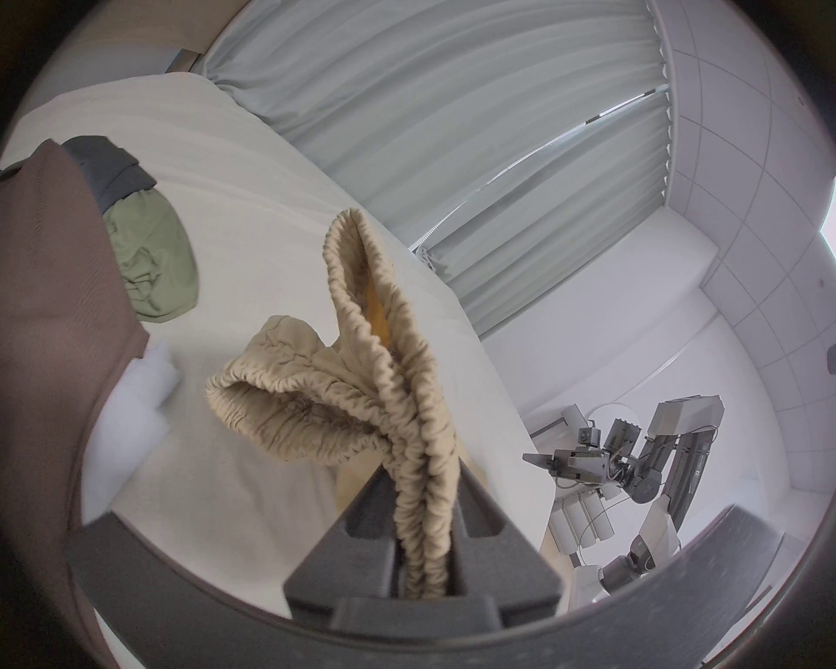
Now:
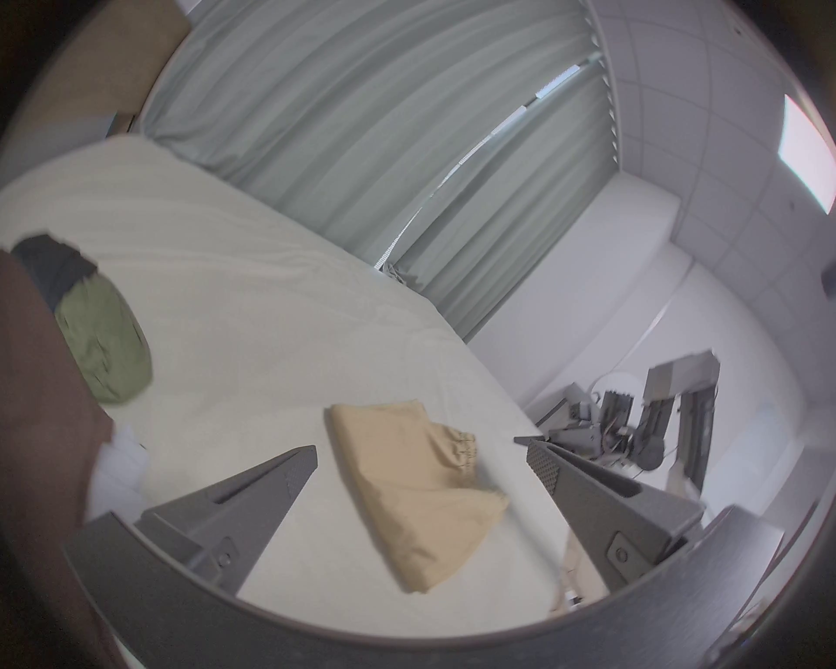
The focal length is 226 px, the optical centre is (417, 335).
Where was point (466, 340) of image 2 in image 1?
[482, 338]
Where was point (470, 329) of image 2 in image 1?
[486, 329]
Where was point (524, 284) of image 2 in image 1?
[549, 297]
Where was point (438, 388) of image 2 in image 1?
[454, 376]
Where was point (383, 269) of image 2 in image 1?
[416, 252]
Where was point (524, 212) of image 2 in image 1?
[565, 226]
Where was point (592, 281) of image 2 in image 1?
[615, 309]
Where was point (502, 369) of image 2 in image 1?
[509, 375]
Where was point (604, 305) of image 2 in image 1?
[622, 335]
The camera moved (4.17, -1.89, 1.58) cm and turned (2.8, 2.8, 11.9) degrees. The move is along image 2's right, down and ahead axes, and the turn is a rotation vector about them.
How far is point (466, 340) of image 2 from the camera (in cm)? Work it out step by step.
Match in image 1: (482, 338)
Lens distortion: small
With the camera's turn undone = (482, 338) rotated by (-2.8, -2.8, -11.9) degrees = (471, 337)
Parallax in x = 471 − 466 = 5 px, too small to triangulate
Depth by eye ≈ 229.4 cm
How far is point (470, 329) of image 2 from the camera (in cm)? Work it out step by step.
Match in image 1: (486, 329)
Lens distortion: small
With the camera's turn undone = (486, 329) rotated by (-2.8, -2.8, -11.9) degrees = (473, 327)
Parallax in x = 473 − 470 = 3 px, too small to triangulate
Depth by eye ≈ 218.6 cm
